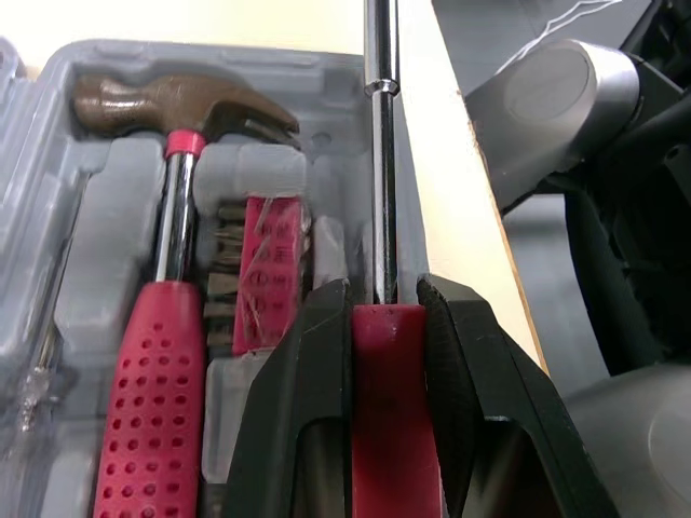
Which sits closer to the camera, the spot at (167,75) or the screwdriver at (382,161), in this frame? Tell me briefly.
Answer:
Pretty sure it's the screwdriver at (382,161).
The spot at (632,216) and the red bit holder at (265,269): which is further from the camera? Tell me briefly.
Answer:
I'd go with the spot at (632,216).
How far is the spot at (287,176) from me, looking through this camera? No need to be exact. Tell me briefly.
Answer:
Close to 14 centimeters.
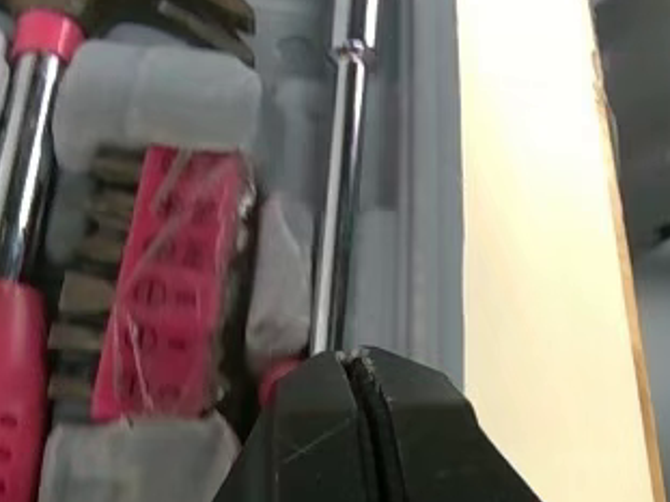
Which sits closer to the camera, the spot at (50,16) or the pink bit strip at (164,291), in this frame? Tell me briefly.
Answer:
Pretty sure it's the pink bit strip at (164,291).
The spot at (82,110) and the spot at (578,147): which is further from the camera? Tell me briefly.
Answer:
I'd go with the spot at (578,147).
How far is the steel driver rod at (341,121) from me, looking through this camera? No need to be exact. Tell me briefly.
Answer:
Close to 15 centimeters.
